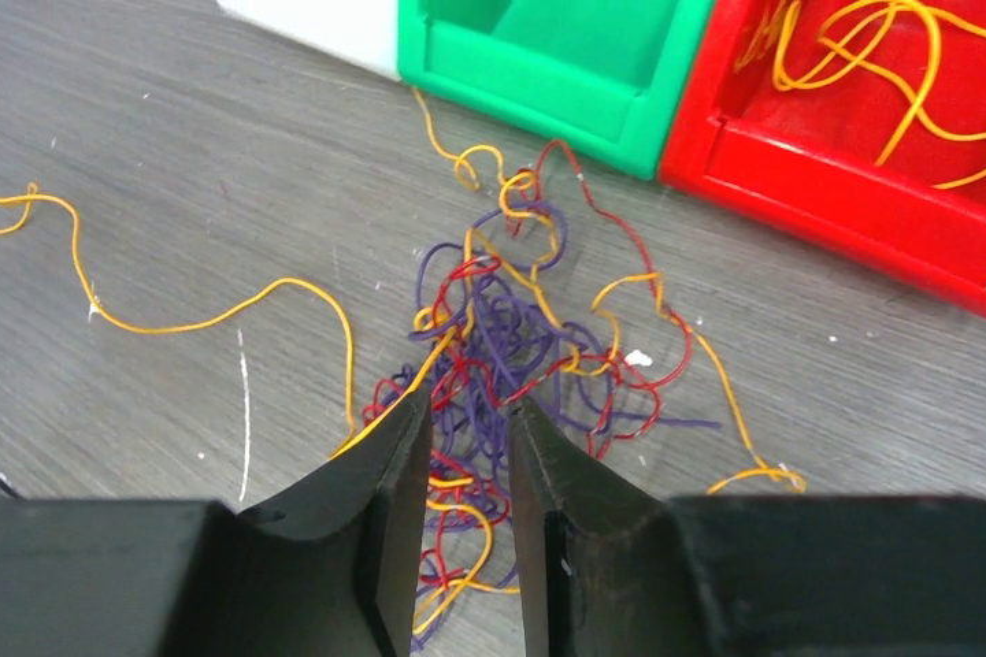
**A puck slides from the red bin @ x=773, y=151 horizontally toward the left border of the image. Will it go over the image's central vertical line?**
Yes.

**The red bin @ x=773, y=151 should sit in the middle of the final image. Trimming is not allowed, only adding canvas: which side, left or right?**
Right.

